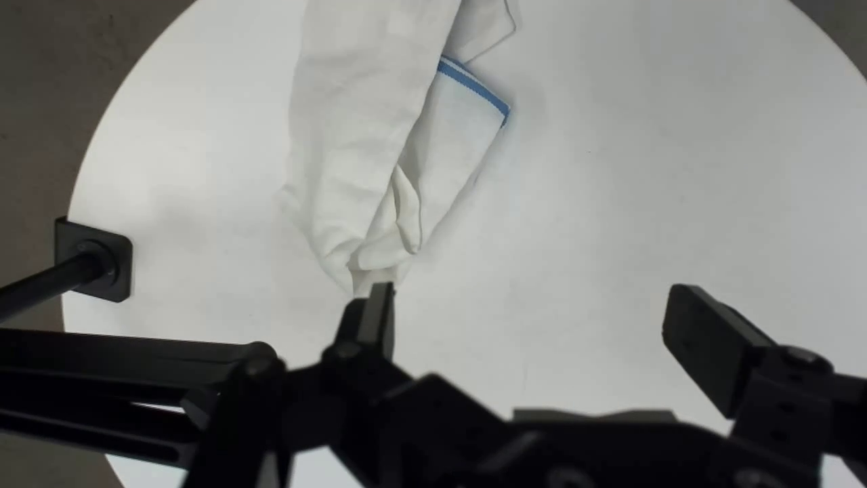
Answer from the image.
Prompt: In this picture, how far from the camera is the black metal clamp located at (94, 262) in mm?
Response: approx. 523 mm

